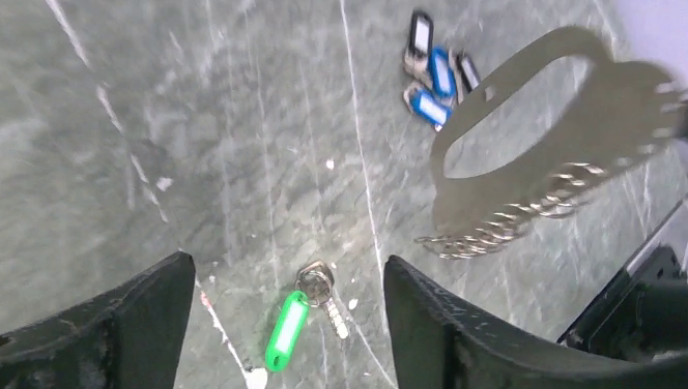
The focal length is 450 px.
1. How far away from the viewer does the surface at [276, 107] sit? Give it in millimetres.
293mm
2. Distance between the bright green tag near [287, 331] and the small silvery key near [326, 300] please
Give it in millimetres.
37mm
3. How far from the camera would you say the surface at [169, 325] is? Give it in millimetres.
118mm
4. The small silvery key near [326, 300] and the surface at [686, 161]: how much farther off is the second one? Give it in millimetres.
330mm
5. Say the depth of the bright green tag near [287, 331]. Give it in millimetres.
257mm
